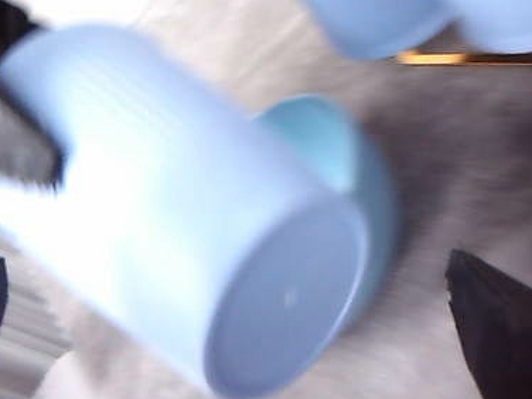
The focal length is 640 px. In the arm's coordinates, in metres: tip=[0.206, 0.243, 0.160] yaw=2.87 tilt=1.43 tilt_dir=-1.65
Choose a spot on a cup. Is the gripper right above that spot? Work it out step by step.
Cup: pixel (186, 222)
Where the gripper would land: below the picture
Offset right in the picture: about -0.012 m
Offset up in the picture: about 0.020 m
Picture right, in the arm's axes = (cos(yaw), sin(yaw)) = (cos(2.87), sin(2.87)) = (-0.963, 0.268)
Picture up, in the arm's axes = (-sin(yaw), cos(yaw)) = (-0.268, -0.963)
Move = offset right * picture right + offset up * picture up = -0.012 * (-0.963, 0.268) + 0.020 * (-0.268, -0.963) = (0.006, -0.022) m
New position = tip + move = (0.206, 0.243) + (0.006, -0.022) = (0.212, 0.221) m
Distance to move = sqrt(0.006^2 + (-0.022)^2) = 0.023 m
Lined up (within 0.02 m)? 0.023 >= 0.02, so no
